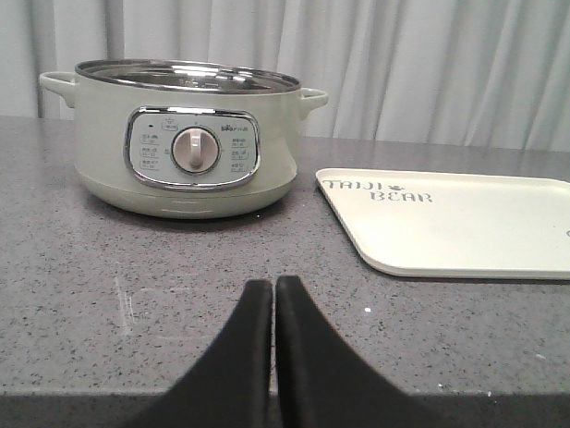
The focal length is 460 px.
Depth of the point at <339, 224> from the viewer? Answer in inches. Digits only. 19.1
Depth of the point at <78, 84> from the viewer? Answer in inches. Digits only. 16.6
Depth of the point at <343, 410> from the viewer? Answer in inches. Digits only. 2.5
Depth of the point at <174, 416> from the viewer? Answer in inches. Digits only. 2.5
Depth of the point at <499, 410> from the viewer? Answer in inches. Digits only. 11.3
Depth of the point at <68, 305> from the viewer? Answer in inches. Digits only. 12.4
